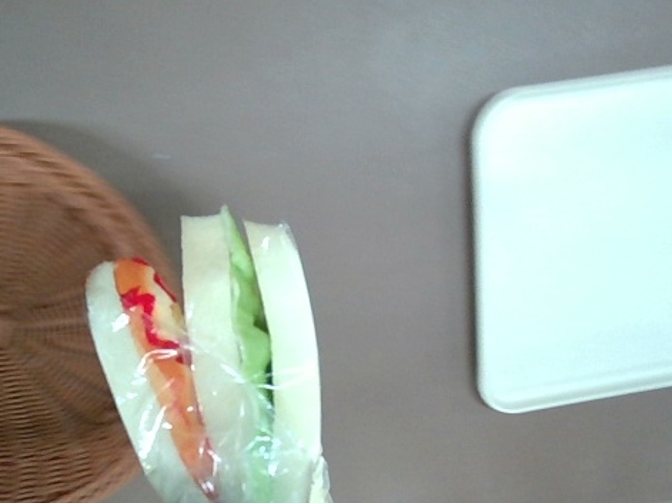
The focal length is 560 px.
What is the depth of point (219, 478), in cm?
11.8
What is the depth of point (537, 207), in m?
0.428
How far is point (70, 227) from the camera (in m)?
0.389
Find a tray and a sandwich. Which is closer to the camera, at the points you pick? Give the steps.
Tray: at (612, 242), depth: about 44.6 cm
Sandwich: at (216, 384), depth: about 12.4 cm
Comparison: 12.4 < 44.6
Answer: sandwich
